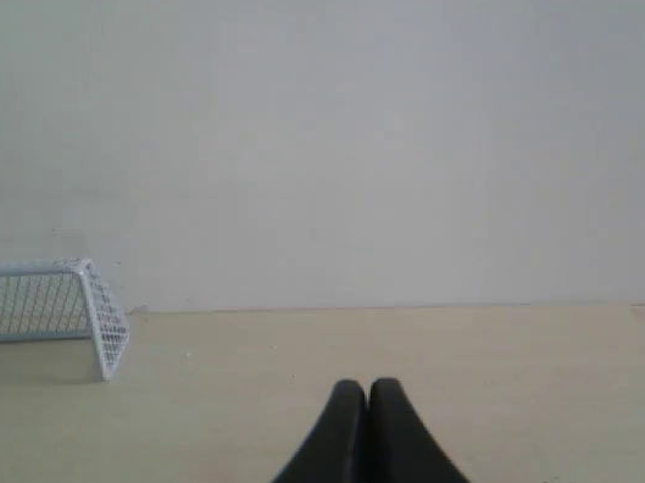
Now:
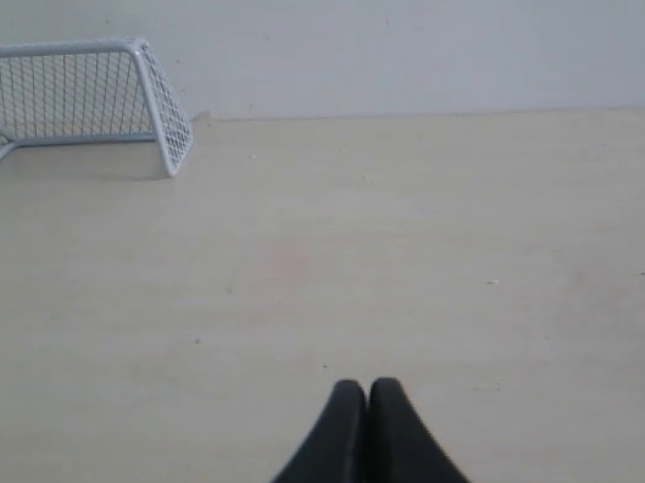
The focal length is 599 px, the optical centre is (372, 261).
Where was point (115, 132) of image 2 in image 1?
[52, 330]
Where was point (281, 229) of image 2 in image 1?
[212, 436]
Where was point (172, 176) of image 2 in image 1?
[107, 379]
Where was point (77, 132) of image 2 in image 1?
[14, 331]
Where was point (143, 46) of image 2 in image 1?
[87, 266]
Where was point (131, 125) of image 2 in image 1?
[68, 323]
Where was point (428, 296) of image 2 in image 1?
out of view
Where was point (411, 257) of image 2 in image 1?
hidden
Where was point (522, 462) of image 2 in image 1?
out of view
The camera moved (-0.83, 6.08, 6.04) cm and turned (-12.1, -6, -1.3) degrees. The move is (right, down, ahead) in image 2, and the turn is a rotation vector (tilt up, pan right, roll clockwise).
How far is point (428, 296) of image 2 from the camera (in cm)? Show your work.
Match in image 1: out of view, so can't triangulate
Depth by eye ≈ 41.5 cm
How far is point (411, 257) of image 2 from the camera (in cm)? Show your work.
Match in image 1: hidden, so can't triangulate
Depth by eye ≈ 45.2 cm
